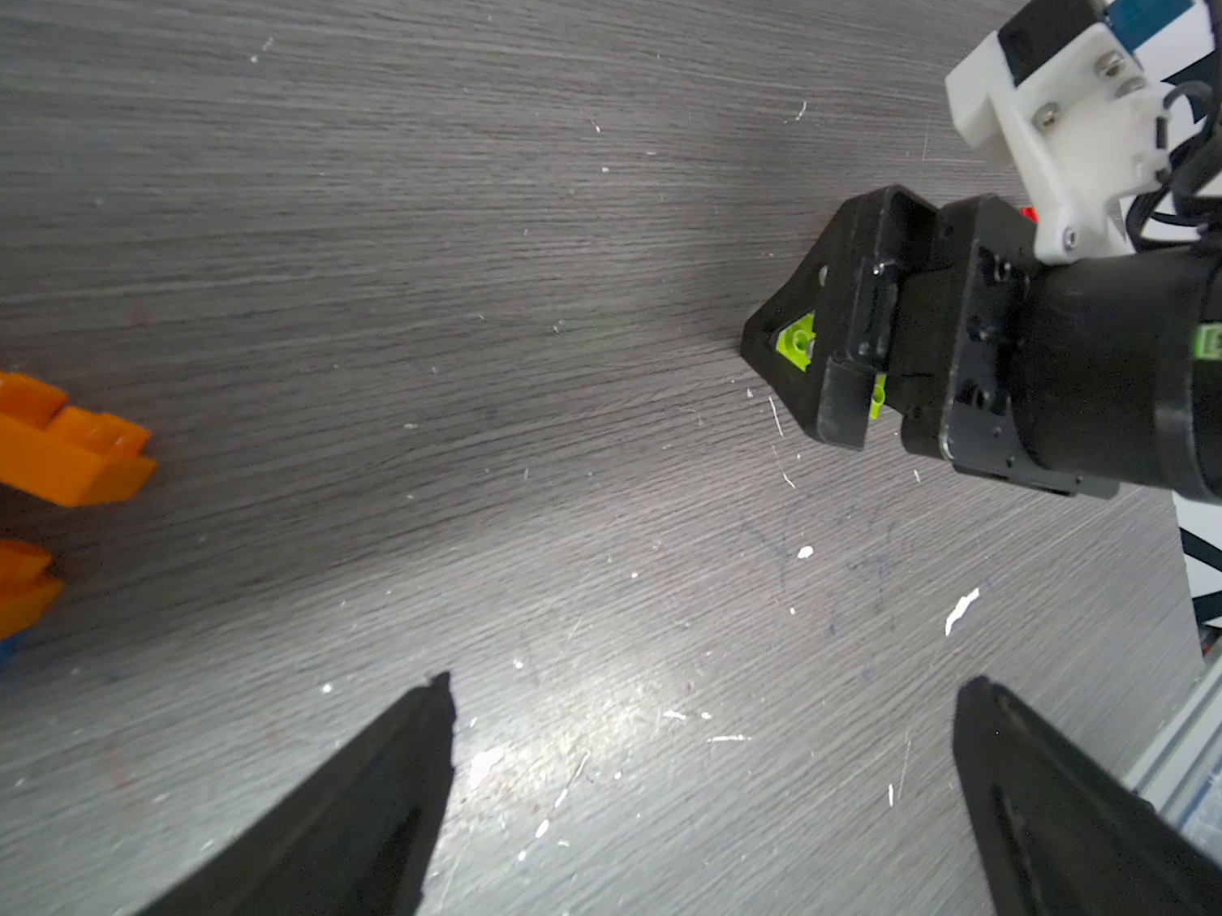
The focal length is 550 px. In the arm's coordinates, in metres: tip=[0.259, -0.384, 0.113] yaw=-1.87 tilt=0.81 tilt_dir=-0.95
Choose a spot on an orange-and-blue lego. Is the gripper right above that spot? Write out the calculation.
Orange-and-blue lego: at (83, 467)
Spot straight below the gripper: (535, 621)
Offset right in the image ~ -0.097 m
Offset up in the image ~ 0.042 m
Image right, in the arm's axes = (cos(yaw), sin(yaw)) = (cos(-1.87), sin(-1.87)) = (-0.295, -0.956)
Image up, in the arm's axes = (-sin(yaw), cos(yaw)) = (0.956, -0.295)
Move = offset right * image right + offset up * image up = -0.097 * (-0.295, -0.956) + 0.042 * (0.956, -0.295) = (0.069, 0.080) m
New position = tip + move = (0.259, -0.384) + (0.069, 0.080) = (0.328, -0.304) m
Length of the move = sqrt(0.069**2 + 0.080**2) = 0.106 m
Lined up (within 0.02 m)? 0.106 >= 0.02, so no
